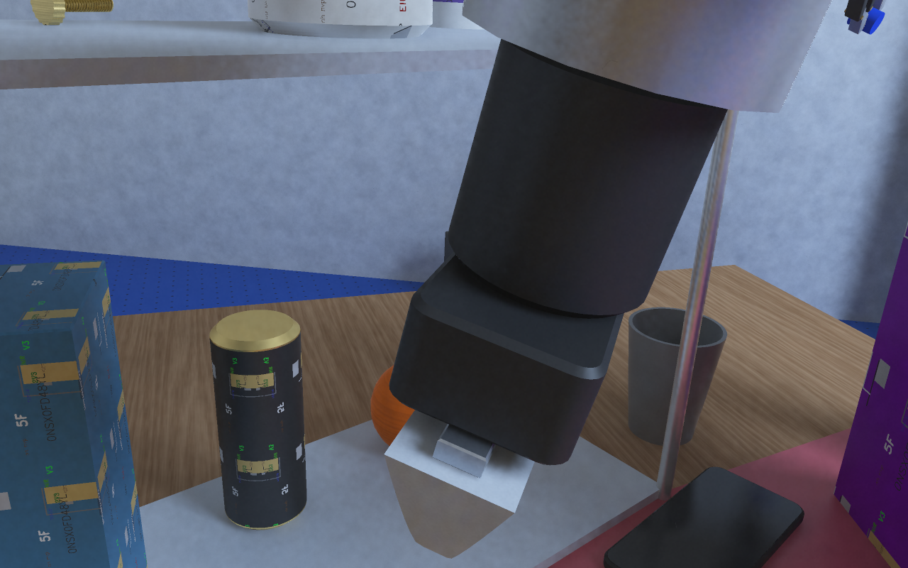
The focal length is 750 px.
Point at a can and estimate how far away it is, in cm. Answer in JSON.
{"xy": [259, 417], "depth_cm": 44.4}
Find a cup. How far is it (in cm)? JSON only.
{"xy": [661, 368], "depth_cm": 57.1}
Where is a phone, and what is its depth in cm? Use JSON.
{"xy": [710, 527], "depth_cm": 49.8}
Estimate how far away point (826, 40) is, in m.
2.460
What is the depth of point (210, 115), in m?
2.847
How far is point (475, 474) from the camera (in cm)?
16.9
